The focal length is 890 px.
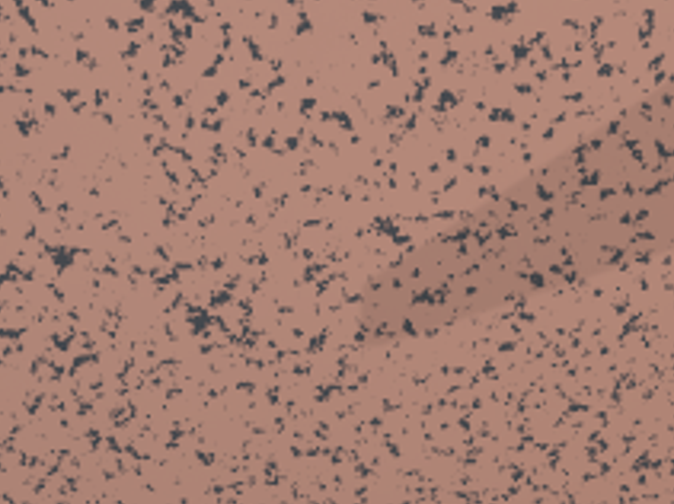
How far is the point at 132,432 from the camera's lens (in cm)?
19.1

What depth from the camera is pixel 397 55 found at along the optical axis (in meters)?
0.168

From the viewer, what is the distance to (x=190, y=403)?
0.190 metres

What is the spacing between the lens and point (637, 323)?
0.646ft

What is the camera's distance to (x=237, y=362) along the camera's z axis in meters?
0.188

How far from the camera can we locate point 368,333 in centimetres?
18.9

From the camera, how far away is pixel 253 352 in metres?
0.187
